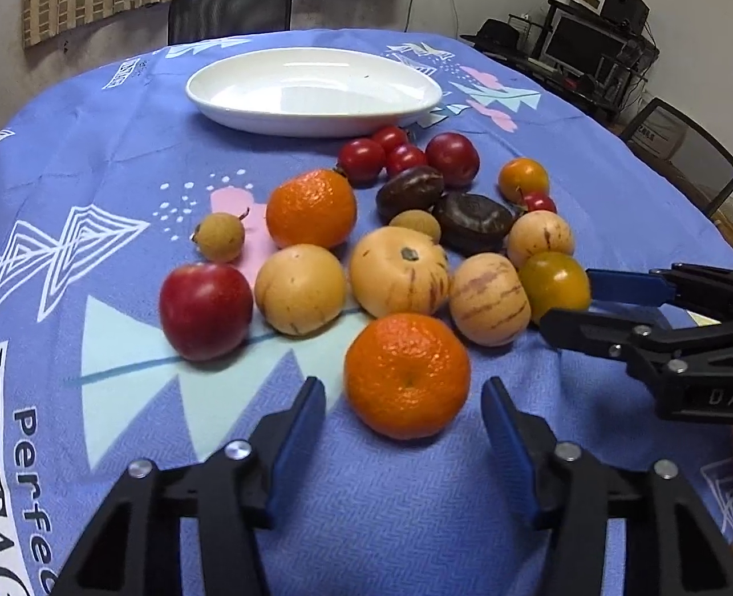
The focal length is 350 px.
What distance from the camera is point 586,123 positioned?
377 millimetres

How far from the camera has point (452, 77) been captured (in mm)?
446

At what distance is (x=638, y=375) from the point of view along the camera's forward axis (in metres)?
0.091

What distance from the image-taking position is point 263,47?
0.446 metres

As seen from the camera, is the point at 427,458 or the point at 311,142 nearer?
the point at 427,458

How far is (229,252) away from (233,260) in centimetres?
1.1

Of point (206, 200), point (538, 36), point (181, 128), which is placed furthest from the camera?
point (538, 36)

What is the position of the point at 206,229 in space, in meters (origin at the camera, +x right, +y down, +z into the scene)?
(-0.078, -0.033, 0.156)

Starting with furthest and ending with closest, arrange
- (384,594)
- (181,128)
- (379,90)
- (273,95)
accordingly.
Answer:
(379,90) > (273,95) > (181,128) > (384,594)

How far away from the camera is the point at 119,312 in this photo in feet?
0.454

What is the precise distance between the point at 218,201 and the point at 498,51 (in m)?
1.540

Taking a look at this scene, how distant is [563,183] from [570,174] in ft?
0.099

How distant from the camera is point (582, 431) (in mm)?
123

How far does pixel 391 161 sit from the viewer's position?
218mm

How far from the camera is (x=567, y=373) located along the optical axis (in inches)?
5.62

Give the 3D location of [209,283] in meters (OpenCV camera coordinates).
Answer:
(-0.058, -0.005, 0.120)

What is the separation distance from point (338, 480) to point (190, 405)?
0.062 meters

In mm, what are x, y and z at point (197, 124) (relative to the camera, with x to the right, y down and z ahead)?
(-154, -151, 258)

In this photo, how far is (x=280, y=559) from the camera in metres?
0.090

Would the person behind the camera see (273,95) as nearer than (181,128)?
No

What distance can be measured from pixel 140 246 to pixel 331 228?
0.373 ft

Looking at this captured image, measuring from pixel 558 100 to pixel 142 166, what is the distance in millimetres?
555

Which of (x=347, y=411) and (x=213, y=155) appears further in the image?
(x=213, y=155)
